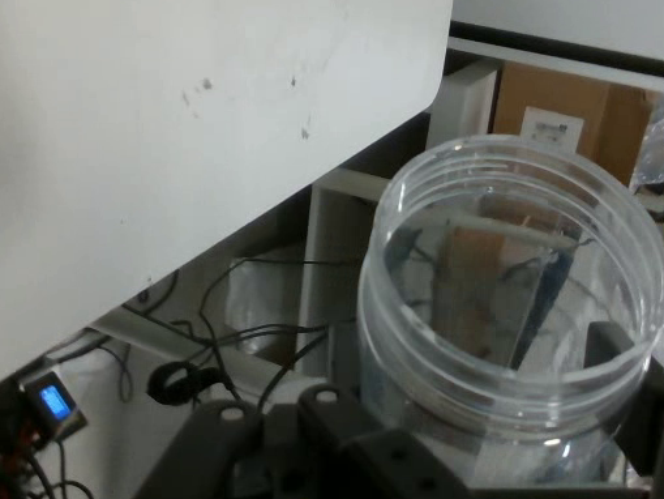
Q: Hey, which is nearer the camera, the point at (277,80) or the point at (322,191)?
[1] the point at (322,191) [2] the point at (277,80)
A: 2
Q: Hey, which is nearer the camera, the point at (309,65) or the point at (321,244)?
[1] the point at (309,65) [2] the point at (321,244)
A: 1
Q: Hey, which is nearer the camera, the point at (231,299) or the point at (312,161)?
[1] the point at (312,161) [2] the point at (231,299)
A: 1
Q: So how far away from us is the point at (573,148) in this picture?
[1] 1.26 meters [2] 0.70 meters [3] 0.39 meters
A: 1
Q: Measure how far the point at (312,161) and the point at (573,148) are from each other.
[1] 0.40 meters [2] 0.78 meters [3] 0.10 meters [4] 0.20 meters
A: 2
